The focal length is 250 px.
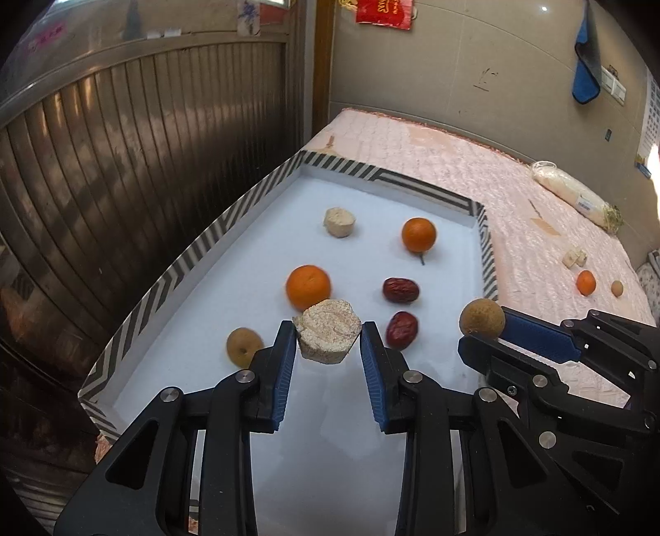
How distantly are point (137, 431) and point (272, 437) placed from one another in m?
0.10

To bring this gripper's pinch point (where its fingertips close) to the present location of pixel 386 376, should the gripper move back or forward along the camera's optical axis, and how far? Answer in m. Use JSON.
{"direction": "back", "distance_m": 0.050}

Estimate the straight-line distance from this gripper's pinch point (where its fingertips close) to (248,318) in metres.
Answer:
0.07

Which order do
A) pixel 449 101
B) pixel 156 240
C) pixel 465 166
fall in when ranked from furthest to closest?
pixel 449 101 → pixel 465 166 → pixel 156 240

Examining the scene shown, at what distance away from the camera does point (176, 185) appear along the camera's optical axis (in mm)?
307

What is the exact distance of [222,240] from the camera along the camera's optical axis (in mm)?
202

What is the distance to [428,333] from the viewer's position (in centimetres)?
17.3

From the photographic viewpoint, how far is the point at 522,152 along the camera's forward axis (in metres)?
0.59

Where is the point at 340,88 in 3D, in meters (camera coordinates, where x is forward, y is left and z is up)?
(0.657, -0.047, 0.576)

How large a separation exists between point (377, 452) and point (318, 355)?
0.08 m

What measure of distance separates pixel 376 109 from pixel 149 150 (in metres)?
0.68

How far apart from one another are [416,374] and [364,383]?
0.08m

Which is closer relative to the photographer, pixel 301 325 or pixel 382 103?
pixel 301 325

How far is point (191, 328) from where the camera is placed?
0.533 feet

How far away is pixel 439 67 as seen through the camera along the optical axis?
0.51m

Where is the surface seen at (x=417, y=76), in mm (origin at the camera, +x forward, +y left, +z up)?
(559, -272, 576)

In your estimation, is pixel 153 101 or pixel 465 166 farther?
pixel 465 166

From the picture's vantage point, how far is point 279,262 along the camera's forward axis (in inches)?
8.24

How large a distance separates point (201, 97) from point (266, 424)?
408mm

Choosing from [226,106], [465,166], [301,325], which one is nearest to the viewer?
[301,325]

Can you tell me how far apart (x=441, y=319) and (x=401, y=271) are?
0.05m

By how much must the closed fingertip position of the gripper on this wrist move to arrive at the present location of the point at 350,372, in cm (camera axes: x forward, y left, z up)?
(2.2, -1.6, -3.1)

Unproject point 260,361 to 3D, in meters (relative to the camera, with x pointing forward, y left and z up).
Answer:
(0.088, 0.024, -0.035)

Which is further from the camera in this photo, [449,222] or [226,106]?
[226,106]

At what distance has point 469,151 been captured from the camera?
0.46 meters

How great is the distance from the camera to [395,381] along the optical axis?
0.08 m

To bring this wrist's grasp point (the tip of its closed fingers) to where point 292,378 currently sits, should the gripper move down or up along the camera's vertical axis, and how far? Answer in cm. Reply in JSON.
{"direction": "down", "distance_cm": 3.4}
